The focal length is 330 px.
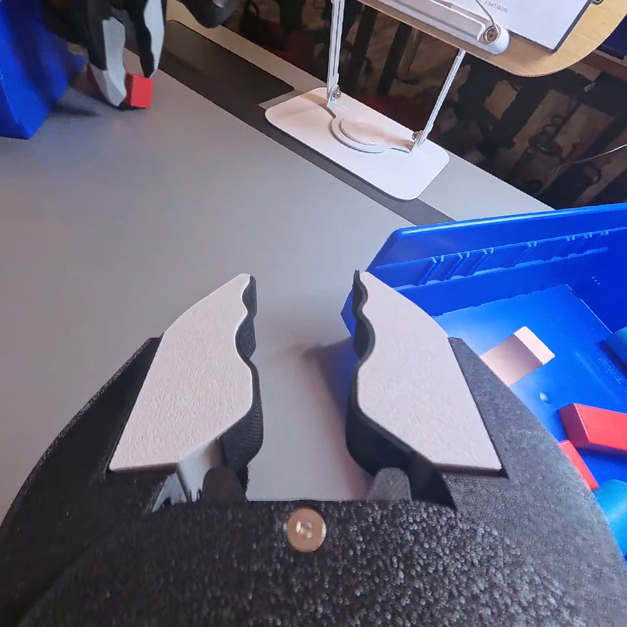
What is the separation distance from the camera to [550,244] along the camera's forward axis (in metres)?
0.270

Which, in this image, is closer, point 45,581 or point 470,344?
point 45,581

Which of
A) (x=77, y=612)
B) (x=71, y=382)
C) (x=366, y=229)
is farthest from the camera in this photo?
(x=366, y=229)

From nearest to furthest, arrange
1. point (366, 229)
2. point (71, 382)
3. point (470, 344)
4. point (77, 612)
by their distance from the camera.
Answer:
point (77, 612), point (71, 382), point (470, 344), point (366, 229)

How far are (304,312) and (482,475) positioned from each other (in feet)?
0.696

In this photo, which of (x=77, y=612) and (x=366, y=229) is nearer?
(x=77, y=612)

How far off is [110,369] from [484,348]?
11.36 inches

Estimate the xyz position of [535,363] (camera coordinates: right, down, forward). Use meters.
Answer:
(0.168, 0.037, 0.256)

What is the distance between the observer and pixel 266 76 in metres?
0.475

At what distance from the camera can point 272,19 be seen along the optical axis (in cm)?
195.9

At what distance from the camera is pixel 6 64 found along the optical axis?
0.250 m

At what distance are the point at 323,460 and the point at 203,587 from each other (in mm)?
178

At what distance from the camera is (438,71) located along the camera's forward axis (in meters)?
2.715

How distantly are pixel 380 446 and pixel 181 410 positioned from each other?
0.043 metres

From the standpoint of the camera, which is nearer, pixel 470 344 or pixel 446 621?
pixel 446 621

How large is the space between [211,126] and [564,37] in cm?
34.2

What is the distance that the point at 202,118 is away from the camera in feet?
1.259

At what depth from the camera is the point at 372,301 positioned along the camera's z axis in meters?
0.110

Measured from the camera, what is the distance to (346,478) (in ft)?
0.693

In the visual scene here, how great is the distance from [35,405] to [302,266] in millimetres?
207

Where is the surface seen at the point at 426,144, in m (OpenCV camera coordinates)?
(0.159, -0.240, 0.458)

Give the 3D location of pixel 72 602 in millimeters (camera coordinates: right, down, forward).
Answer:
(-31, 37, 44)

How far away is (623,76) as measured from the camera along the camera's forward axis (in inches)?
40.76
